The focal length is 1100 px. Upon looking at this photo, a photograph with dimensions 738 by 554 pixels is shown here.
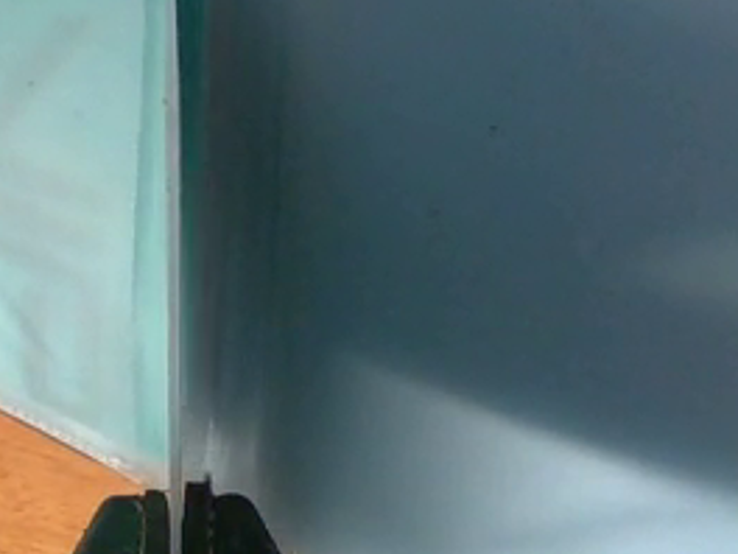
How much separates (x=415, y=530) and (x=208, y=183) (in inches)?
1.66

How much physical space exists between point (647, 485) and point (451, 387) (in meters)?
0.019

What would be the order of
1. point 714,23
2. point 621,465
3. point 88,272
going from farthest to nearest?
point 88,272 > point 621,465 > point 714,23

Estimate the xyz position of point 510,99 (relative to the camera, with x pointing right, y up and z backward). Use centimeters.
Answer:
(1.2, 1.5, -9.6)

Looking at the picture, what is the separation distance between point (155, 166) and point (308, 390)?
0.095ft

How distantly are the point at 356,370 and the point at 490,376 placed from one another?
0.015 meters

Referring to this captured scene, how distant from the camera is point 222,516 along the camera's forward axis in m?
0.088

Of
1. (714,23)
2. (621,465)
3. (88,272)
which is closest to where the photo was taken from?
(714,23)

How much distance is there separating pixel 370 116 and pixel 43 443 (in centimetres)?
9.3

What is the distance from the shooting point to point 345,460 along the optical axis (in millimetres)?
121

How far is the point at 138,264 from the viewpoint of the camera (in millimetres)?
125

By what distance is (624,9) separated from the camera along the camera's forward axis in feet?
0.290

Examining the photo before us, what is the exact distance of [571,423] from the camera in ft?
0.350

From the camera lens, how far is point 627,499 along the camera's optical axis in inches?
4.23

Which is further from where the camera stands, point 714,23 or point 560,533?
point 560,533

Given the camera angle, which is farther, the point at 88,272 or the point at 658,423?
the point at 88,272

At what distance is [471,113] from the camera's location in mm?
98

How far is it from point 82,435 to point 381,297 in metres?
0.055

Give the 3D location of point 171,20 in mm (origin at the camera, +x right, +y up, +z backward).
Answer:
(-19, 25, -105)

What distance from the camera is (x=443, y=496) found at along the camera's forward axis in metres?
0.117

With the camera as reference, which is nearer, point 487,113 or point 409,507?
point 487,113

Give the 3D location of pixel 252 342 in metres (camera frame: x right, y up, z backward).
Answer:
(-0.013, -0.007, -0.119)

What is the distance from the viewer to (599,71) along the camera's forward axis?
0.091 m
